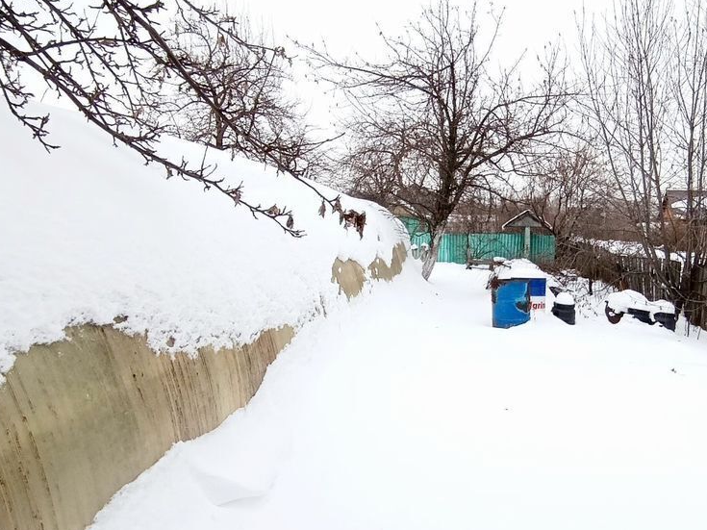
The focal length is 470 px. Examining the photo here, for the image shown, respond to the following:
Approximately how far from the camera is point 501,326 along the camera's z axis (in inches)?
262

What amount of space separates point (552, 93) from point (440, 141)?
99.7 inches

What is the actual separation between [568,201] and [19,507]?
47.7 feet

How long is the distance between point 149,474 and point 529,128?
9.74 m

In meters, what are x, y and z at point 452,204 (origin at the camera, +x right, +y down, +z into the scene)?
(2.34, -1.40, 10.57)

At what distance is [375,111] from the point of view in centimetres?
1066

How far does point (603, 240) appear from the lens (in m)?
10.6

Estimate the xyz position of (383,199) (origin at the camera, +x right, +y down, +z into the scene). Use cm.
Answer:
(84, -165, 1186)

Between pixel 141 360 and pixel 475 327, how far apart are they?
200 inches

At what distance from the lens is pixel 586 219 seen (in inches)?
483

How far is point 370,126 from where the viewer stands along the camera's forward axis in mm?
10587

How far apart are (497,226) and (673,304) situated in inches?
474

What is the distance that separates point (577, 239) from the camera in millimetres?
12174

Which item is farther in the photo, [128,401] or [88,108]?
[88,108]

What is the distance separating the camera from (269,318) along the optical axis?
11.3ft

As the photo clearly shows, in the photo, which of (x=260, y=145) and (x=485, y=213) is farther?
(x=485, y=213)

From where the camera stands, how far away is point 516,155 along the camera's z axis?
10.1 meters

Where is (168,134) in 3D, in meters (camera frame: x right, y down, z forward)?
(-1.59, -1.16, 4.47)

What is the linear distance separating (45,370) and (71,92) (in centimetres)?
124

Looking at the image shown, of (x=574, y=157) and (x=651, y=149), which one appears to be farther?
(x=574, y=157)

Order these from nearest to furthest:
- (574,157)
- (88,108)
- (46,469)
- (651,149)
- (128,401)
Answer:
(46,469), (128,401), (88,108), (651,149), (574,157)

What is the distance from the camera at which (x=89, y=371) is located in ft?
6.28

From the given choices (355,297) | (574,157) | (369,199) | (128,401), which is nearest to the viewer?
(128,401)
